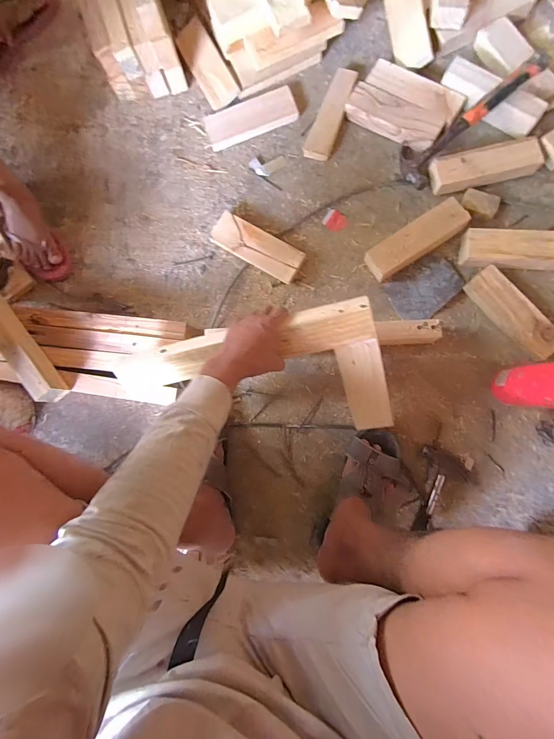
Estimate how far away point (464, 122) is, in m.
0.64
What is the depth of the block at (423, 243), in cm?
68.2
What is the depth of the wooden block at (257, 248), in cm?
72.2
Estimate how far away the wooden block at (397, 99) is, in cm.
71.8
